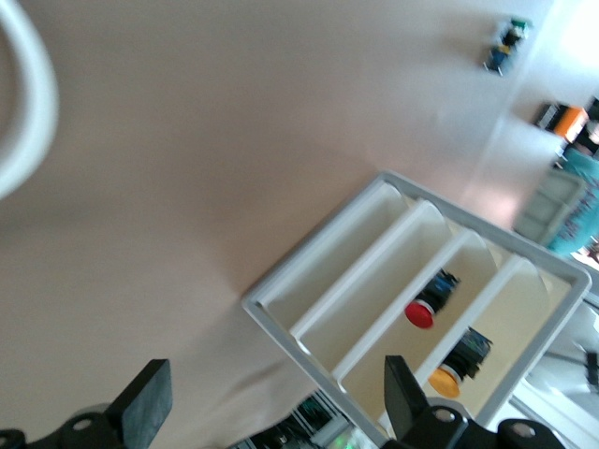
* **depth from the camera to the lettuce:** Not found
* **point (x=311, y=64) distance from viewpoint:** 0.352m
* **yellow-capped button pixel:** (x=446, y=381)
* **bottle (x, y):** No bottle visible
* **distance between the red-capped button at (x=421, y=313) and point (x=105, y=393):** 0.375m
